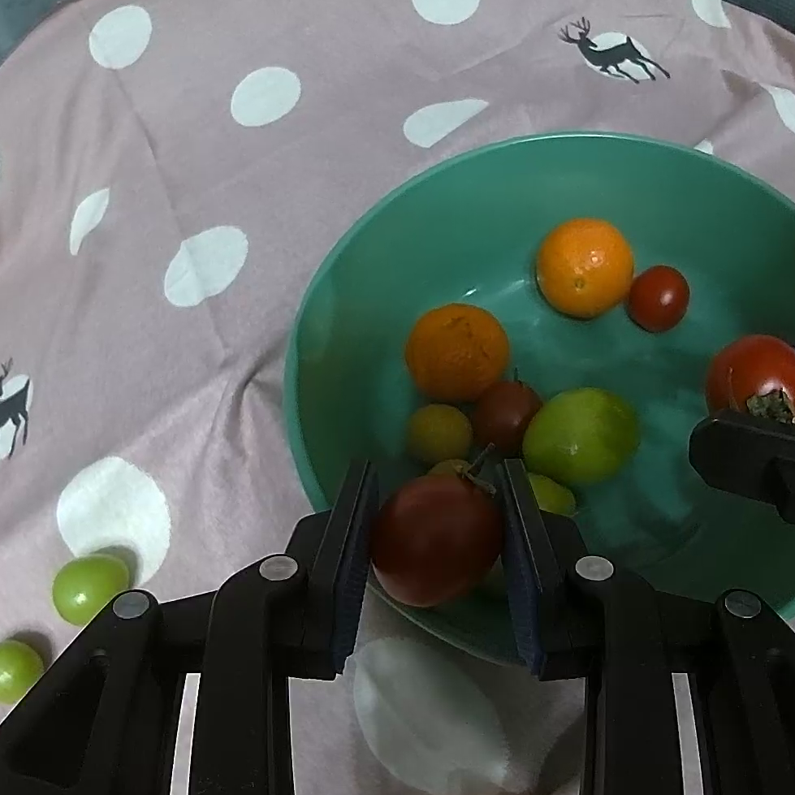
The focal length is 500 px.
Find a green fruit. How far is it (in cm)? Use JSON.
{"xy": [584, 433], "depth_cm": 16.9}
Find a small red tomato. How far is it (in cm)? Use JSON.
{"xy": [660, 293], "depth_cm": 21.2}
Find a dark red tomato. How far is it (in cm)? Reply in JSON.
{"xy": [759, 373], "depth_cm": 8.9}
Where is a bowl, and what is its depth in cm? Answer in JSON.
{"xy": [462, 231], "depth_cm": 22.0}
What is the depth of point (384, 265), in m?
0.20
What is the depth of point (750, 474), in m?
0.08
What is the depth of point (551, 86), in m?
0.37
